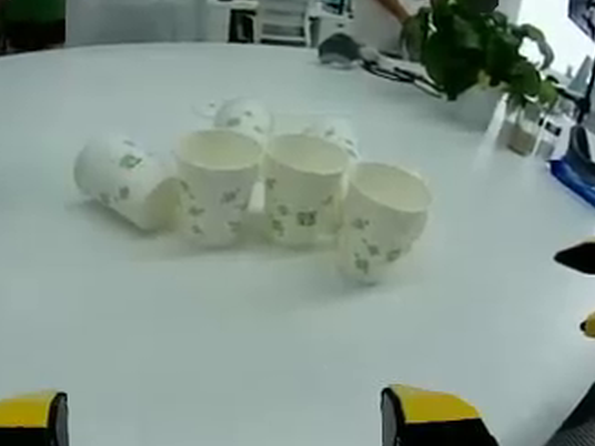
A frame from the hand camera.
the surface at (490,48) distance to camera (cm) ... 68.4
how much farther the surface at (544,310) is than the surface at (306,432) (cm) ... 13.3
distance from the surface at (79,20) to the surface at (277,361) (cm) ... 109.4
